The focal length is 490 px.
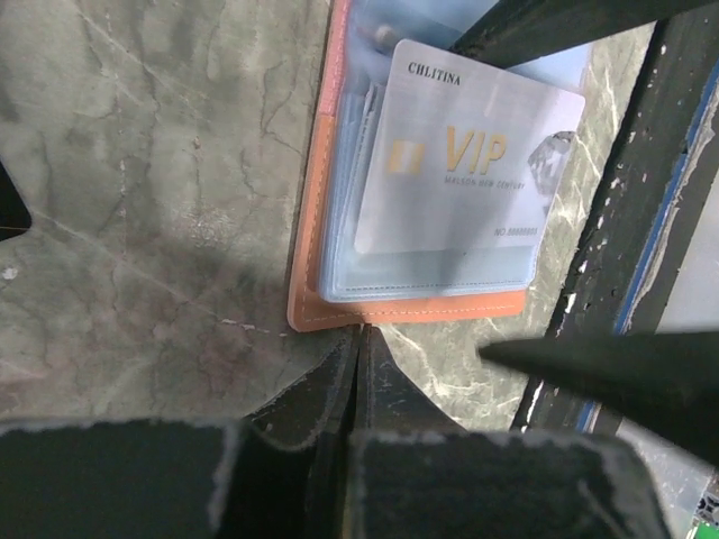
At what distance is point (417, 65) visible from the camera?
12.2 centimetres

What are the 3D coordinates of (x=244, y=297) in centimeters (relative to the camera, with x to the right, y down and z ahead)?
(-3.0, 0.7, 12.8)

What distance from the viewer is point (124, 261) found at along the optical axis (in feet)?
0.354

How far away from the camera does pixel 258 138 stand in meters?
0.117

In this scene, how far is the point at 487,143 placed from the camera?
14.2 cm

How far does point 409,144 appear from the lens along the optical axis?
13.0 cm

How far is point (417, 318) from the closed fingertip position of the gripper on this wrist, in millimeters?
26

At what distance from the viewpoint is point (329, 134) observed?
12.5 cm

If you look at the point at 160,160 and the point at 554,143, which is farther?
the point at 554,143

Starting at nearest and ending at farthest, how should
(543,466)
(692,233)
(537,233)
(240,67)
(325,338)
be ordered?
(543,466) → (240,67) → (325,338) → (537,233) → (692,233)

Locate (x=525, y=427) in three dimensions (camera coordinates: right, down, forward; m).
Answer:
(0.083, 0.079, 0.238)

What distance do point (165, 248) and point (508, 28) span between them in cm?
9.6

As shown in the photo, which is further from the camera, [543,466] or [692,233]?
[692,233]

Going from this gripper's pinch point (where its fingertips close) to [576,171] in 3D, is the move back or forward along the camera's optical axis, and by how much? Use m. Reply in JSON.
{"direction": "forward", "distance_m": 0.053}

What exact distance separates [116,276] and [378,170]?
0.068 m

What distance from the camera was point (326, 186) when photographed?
13.0cm

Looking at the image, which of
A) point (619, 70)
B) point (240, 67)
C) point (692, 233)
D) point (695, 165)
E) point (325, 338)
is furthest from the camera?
point (692, 233)

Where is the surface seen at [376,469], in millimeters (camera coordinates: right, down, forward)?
(1, 13, 31)

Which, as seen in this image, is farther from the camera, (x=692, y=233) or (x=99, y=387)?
(x=692, y=233)

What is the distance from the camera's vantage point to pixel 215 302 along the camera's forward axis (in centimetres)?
12.3

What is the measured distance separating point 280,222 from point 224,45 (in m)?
0.043

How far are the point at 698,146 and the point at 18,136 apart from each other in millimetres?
303

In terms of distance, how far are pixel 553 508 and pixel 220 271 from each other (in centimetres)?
10.4

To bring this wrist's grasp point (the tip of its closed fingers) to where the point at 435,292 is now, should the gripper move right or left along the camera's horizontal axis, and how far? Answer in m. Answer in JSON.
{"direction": "right", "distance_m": 0.023}

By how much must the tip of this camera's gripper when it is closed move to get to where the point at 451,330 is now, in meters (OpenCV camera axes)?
(0.034, 0.005, 0.034)

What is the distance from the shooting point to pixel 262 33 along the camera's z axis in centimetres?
11.1

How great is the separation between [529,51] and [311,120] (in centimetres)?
6.1
